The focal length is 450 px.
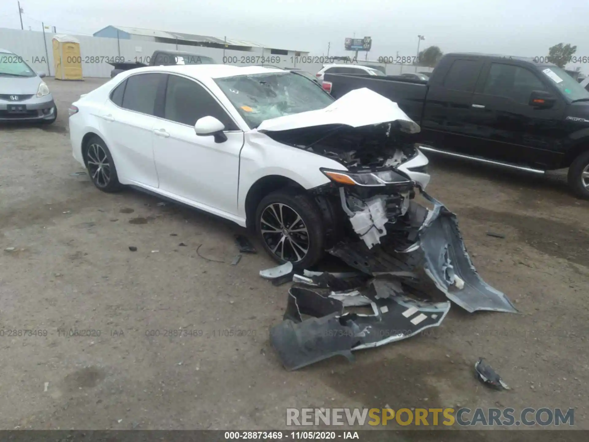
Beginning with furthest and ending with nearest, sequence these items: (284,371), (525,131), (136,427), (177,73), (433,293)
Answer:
(525,131) > (177,73) > (433,293) > (284,371) > (136,427)

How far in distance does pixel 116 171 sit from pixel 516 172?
23.2ft

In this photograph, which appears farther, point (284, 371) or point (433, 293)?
point (433, 293)

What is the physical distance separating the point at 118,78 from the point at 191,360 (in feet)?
13.3

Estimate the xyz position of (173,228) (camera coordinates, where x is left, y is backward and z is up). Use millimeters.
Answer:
(1397, -5180, -90)

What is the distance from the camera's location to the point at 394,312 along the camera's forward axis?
137 inches

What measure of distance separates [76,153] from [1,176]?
1526 mm

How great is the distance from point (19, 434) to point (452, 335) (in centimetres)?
290

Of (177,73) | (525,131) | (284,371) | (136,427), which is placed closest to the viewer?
(136,427)

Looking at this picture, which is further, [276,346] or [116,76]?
[116,76]

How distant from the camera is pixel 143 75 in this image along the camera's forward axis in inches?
209

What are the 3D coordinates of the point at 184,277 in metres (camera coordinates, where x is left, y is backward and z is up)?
(1.02, -4.16, -0.52)

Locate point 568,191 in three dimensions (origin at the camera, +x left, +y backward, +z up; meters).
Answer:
(-4.50, -7.39, 0.49)

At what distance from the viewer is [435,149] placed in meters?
8.23

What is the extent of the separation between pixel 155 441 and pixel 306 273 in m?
1.91

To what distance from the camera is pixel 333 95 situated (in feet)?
30.2

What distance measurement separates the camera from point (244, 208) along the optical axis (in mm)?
4418

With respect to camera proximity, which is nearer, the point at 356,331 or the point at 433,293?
the point at 356,331

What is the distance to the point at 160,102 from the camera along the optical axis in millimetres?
5070

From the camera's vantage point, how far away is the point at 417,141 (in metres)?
8.35

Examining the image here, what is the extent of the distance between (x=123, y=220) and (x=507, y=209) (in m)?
5.14

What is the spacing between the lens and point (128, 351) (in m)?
3.16

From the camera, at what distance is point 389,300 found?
359 centimetres
